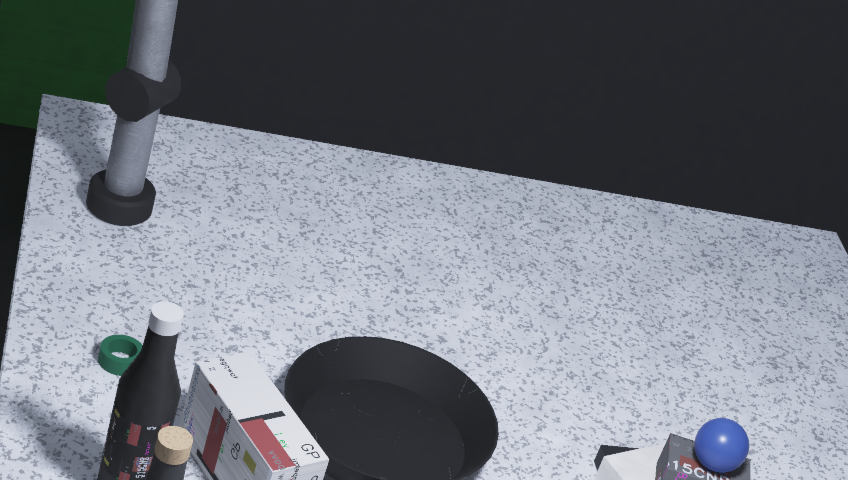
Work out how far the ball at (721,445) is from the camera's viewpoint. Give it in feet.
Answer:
5.8 ft
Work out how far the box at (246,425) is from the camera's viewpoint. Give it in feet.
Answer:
5.6 ft
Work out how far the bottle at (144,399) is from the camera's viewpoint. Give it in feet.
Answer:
5.3 ft
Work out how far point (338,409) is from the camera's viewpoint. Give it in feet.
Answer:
6.2 ft
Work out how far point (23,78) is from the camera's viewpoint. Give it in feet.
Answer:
11.5 ft
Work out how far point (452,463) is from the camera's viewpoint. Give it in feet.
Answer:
6.2 ft
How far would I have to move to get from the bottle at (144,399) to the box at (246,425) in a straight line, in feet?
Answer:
0.4 ft
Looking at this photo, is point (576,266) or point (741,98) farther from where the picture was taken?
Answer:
point (741,98)
